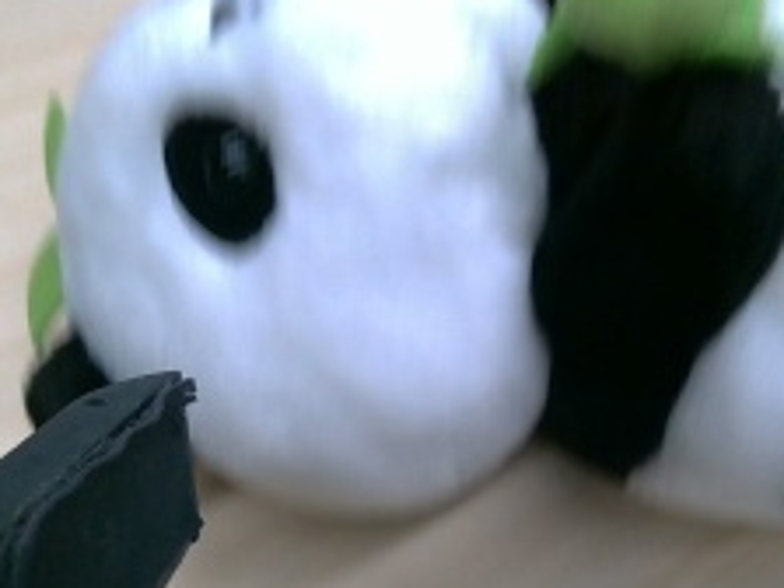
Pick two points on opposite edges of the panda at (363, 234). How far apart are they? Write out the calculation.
Physical span ≈ 9.1 cm
Endpoints: (61, 234), (533, 234)
Span in the image = 533 - 61 = 472 px
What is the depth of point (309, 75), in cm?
12.1
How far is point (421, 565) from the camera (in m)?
0.188
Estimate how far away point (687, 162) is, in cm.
11.4
